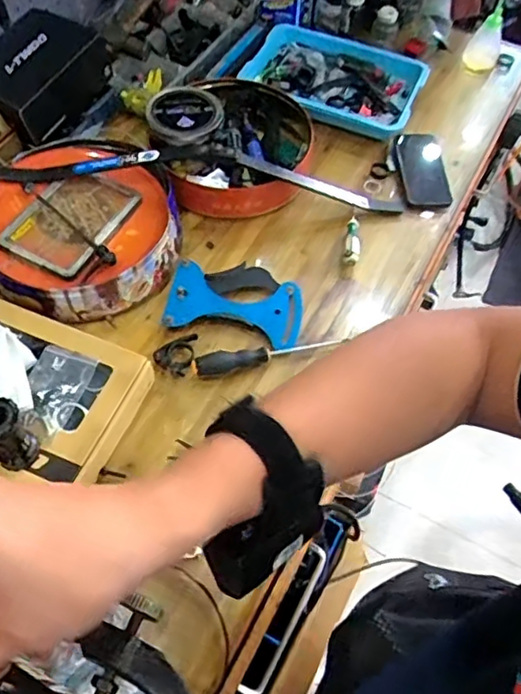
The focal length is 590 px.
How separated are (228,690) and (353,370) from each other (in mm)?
486

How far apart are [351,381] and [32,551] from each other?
0.586 feet

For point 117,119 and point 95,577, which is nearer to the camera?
point 95,577

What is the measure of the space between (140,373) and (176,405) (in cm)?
6.9

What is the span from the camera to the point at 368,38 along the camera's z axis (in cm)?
122.3

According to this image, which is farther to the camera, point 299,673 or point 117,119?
point 117,119

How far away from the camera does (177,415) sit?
30.74 inches

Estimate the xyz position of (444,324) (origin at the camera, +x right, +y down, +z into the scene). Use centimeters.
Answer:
(11.2, -1.4, 35.8)

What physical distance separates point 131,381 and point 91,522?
510mm

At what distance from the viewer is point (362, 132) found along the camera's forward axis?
3.647 feet

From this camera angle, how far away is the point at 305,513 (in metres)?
0.31

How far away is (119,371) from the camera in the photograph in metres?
0.75

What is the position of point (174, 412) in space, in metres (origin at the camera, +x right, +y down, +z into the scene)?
(-0.115, 0.087, 0.784)

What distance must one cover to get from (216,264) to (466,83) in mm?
789

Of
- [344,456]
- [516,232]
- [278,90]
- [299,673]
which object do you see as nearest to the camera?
[344,456]

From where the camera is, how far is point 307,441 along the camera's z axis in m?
0.30

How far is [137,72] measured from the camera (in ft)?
3.56

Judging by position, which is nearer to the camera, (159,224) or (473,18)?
(159,224)

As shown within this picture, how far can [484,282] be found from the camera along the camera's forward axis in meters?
2.07

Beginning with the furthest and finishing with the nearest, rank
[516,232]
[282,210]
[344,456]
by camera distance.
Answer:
1. [516,232]
2. [282,210]
3. [344,456]

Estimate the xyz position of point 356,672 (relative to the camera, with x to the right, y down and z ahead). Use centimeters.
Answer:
(7.1, 24.1, 43.9)

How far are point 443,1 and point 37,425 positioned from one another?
1.28 m

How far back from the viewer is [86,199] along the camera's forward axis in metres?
0.87
